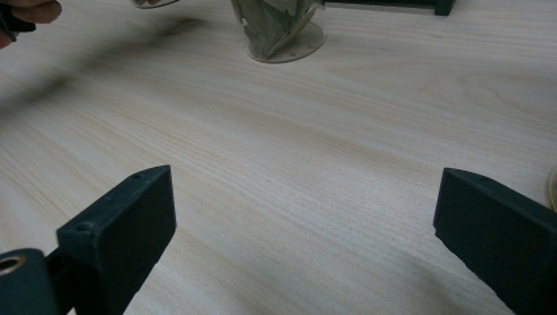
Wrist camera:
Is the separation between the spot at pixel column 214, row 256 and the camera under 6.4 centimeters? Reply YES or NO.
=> NO.
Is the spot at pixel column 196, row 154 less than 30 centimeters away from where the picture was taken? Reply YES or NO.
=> YES.
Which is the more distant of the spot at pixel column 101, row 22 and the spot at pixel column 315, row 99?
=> The spot at pixel column 101, row 22.
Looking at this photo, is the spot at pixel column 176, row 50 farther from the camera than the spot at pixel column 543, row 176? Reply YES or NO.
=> YES.
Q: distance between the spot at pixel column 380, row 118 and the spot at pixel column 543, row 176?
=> 7.3 centimeters.
